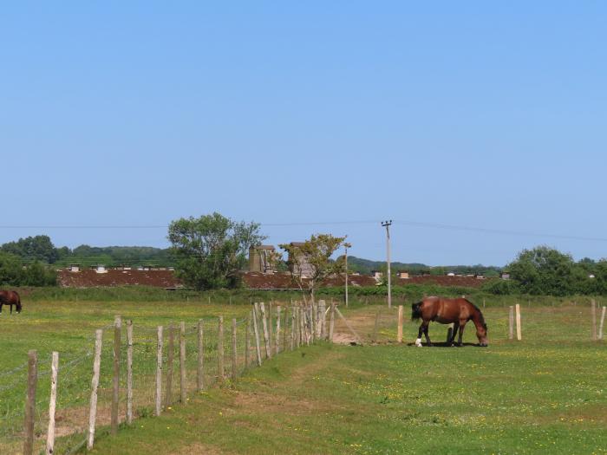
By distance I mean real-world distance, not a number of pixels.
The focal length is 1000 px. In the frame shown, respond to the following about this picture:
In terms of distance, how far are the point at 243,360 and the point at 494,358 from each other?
490 inches

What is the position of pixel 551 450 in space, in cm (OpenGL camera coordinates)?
(444, -398, -1786)

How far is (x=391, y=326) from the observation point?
209ft

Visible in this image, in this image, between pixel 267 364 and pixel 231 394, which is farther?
pixel 267 364

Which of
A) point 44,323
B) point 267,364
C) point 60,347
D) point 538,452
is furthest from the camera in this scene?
point 44,323

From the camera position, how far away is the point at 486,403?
25.1m

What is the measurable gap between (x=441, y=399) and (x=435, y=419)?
410 cm

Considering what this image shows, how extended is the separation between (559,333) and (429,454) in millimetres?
39790

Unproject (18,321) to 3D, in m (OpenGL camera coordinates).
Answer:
(-17.23, -5.66, -60.44)

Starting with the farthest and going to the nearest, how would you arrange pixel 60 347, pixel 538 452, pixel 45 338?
1. pixel 45 338
2. pixel 60 347
3. pixel 538 452

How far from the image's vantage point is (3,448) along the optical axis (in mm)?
14789

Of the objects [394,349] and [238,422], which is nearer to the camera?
[238,422]

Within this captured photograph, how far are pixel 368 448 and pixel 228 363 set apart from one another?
12.7m

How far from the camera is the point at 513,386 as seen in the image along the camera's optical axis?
28578mm

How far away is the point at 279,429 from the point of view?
19.5 m

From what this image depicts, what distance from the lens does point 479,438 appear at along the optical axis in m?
19.2

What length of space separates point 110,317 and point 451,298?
28.1m

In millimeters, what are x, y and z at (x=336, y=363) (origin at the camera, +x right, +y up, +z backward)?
(1142, -4780, -35094)

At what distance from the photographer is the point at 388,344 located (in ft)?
158

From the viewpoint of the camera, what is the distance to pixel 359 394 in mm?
26453

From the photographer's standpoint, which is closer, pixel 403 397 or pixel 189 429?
pixel 189 429

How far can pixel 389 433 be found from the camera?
2011 cm

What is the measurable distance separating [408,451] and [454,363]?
64.3ft
